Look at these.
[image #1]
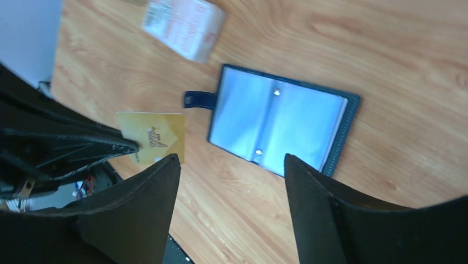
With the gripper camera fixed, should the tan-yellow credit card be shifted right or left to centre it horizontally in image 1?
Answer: right
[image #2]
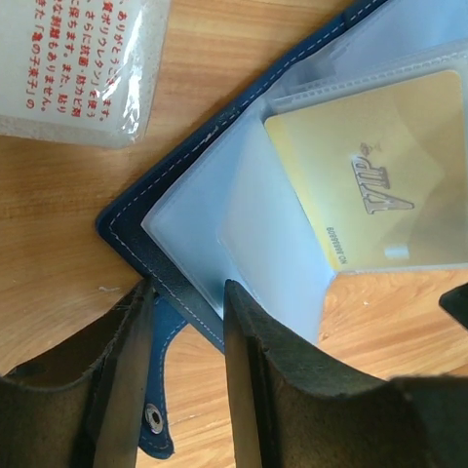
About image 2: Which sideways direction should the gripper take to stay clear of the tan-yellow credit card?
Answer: left
